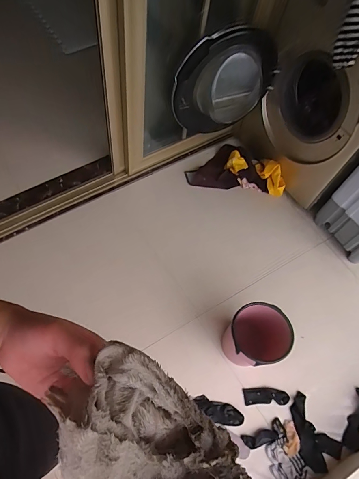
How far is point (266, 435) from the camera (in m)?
1.21
